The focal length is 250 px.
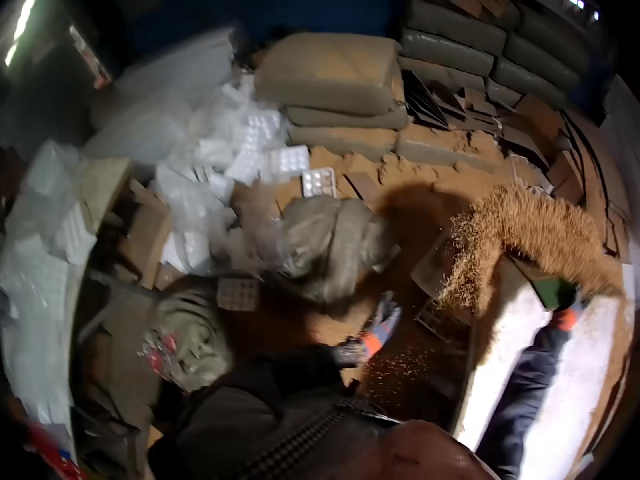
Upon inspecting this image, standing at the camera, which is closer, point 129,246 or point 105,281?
point 105,281

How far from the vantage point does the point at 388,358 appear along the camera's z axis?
713 mm

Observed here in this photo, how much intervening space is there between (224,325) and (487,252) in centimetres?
97.7

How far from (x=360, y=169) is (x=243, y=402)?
140.4 cm

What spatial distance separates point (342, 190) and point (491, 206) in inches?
36.73

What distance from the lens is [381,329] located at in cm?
45.7

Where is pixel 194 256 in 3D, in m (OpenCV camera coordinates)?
(-0.667, 0.091, 1.187)

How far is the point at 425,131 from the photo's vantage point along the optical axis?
1.26 meters

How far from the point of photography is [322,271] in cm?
119.1

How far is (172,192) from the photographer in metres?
1.23

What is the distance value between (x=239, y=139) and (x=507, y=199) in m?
1.63

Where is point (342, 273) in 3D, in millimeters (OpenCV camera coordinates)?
(107, 154, 1133)

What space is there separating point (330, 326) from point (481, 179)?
127.5 cm

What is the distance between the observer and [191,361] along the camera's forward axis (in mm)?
867

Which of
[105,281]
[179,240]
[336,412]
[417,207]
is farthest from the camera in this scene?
[417,207]

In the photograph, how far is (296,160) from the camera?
4.906 feet

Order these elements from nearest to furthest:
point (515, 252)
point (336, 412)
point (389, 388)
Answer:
1. point (336, 412)
2. point (515, 252)
3. point (389, 388)

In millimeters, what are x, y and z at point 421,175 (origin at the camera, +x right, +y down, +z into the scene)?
(642, -396, 1410)

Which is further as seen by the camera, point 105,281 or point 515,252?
point 105,281

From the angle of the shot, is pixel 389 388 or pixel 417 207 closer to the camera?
pixel 389 388

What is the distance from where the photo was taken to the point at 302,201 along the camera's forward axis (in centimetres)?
127.2

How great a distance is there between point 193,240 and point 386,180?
1173 mm

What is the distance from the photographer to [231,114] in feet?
5.04
